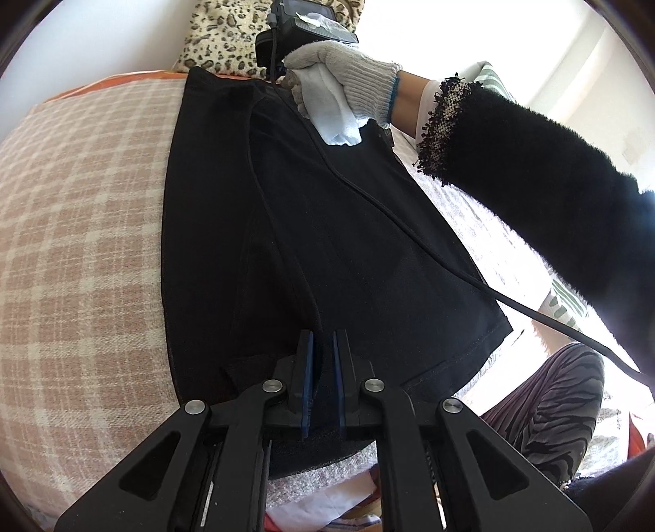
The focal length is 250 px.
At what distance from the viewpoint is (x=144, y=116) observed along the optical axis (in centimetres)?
20.2

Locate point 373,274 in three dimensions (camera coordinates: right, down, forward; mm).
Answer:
(39, 2, 197)

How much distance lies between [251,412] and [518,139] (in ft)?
0.689

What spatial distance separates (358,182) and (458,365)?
0.694ft

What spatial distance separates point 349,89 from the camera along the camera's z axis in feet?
0.606

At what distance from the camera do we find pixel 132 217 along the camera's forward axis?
0.138 metres

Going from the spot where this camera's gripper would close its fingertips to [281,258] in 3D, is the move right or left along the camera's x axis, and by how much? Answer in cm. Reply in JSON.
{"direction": "left", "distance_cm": 2.8}

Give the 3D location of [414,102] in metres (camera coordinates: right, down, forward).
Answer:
(0.076, -0.142, 0.167)

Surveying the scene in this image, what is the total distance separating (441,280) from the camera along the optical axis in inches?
9.05

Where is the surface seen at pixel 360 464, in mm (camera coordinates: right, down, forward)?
(22, 112, 114)

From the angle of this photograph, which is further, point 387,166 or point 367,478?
point 367,478

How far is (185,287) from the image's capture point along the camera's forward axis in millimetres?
131

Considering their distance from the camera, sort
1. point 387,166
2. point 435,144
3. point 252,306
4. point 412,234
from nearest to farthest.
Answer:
point 252,306 < point 435,144 < point 412,234 < point 387,166

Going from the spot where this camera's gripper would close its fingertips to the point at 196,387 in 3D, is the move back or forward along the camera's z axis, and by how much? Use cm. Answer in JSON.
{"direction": "back", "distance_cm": 2.5}

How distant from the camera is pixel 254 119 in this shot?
0.258 metres

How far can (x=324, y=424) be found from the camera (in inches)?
4.64

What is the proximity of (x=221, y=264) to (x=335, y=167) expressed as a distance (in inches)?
6.91

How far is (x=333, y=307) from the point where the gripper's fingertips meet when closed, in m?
0.038

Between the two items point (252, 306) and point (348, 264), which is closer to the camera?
point (252, 306)

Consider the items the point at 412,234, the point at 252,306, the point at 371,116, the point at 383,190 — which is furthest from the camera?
the point at 383,190

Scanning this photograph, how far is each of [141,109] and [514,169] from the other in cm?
39.8

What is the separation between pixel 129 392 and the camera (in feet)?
0.288

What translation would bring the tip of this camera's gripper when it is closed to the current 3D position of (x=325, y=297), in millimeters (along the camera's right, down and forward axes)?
(2, -18, 38)

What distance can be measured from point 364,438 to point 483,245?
1.246 feet

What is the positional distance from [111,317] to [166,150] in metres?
0.166

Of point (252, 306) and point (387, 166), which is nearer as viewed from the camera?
point (252, 306)

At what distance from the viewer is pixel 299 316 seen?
0.150 meters
